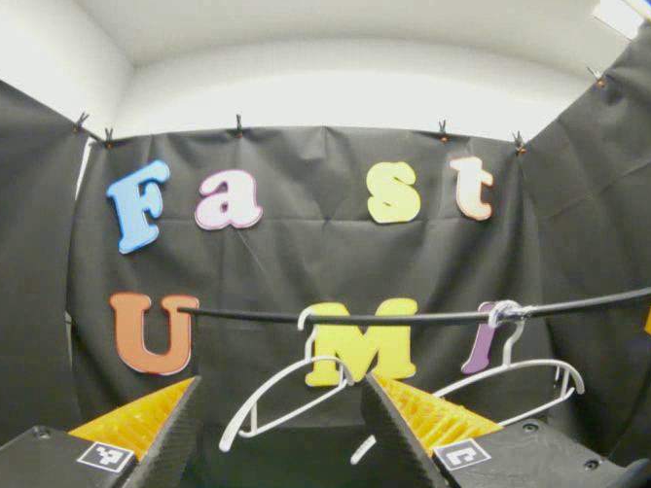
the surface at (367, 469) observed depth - 0.723m
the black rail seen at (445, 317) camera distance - 0.333m
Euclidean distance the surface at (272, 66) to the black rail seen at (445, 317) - 1.883m
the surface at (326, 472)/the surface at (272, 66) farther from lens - The surface at (272, 66)
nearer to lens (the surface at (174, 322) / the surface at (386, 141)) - The surface at (174, 322)
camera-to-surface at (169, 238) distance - 0.797m
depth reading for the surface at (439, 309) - 0.848m
